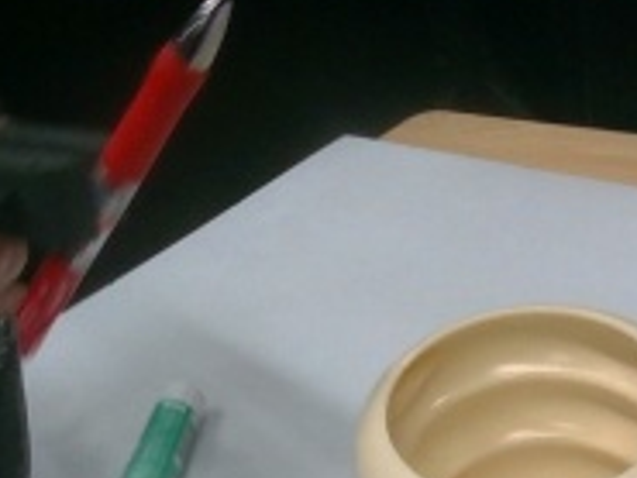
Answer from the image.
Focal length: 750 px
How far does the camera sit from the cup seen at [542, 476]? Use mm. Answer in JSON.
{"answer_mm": 271}
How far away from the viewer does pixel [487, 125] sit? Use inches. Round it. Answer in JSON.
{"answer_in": 26}
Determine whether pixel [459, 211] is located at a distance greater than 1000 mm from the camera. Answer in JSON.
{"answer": false}
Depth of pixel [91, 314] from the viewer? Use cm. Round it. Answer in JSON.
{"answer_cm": 53}
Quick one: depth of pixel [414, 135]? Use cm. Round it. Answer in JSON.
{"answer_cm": 68}
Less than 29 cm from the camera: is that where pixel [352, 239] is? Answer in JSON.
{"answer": false}
